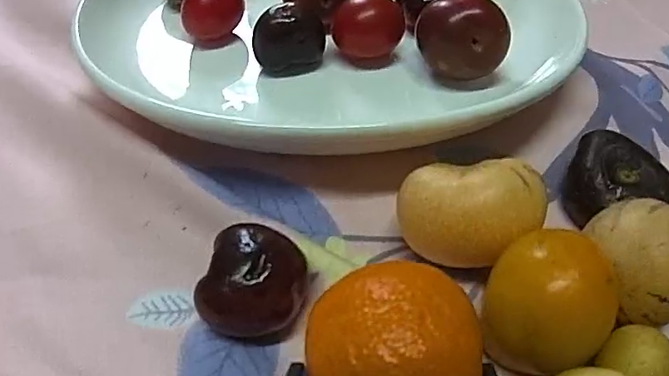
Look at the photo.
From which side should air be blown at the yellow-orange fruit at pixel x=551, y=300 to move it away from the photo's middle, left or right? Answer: left
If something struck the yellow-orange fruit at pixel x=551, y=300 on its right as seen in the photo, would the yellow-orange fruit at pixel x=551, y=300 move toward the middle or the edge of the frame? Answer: the middle
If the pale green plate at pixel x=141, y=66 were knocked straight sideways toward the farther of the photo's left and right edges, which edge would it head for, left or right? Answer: right
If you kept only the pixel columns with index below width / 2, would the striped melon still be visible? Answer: no
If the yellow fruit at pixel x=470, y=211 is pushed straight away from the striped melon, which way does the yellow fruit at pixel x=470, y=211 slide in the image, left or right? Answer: left
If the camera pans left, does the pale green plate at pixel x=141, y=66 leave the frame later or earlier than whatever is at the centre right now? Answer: later
